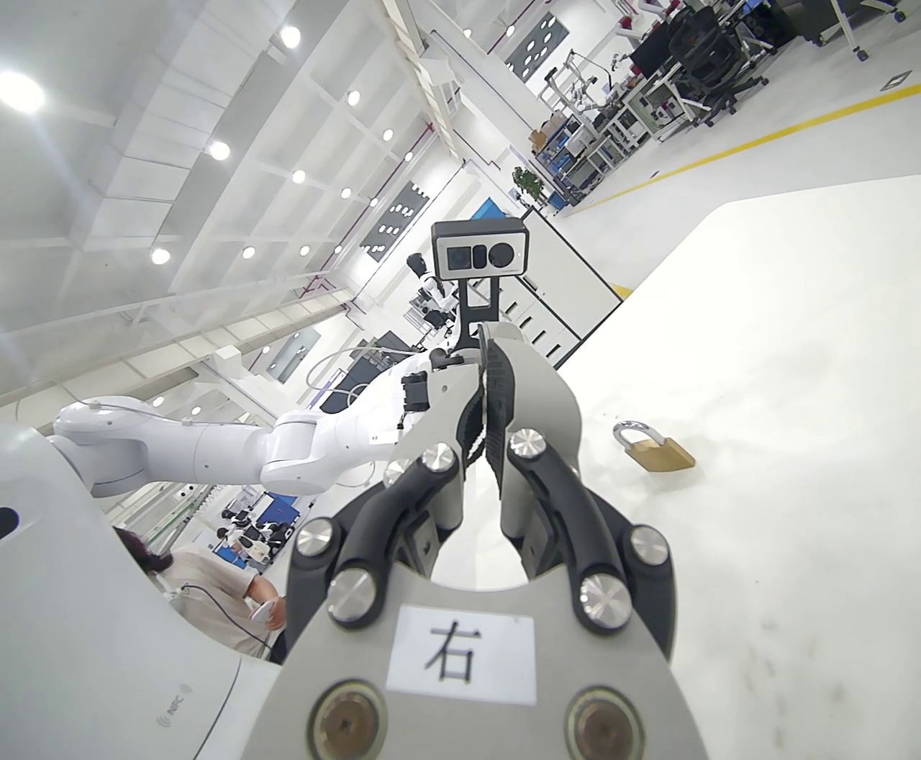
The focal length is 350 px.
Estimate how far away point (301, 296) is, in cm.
677.1
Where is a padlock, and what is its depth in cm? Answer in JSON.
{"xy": [657, 452], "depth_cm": 28.3}
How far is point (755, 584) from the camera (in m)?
0.188
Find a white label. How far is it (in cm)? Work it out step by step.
Pixel: (446, 653)
Endpoints: (392, 648), (534, 662)
Span in the image = sqrt((534 - 392)^2 + (662 - 648)^2) = 143 px
Real span: about 2.5 cm
Distance from the camera = focal length * real span / span in the image = 350 * 2.5 / 143 = 6.1 cm
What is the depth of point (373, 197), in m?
6.428
